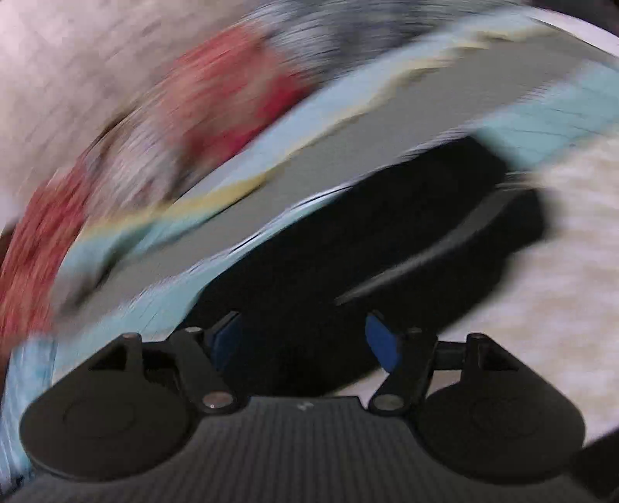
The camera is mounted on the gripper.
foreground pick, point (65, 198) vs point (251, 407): point (251, 407)
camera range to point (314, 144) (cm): 30.0
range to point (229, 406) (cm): 5.4
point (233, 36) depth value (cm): 37.9
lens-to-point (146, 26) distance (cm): 73.3
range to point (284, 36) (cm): 37.1
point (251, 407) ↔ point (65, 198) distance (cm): 104.0
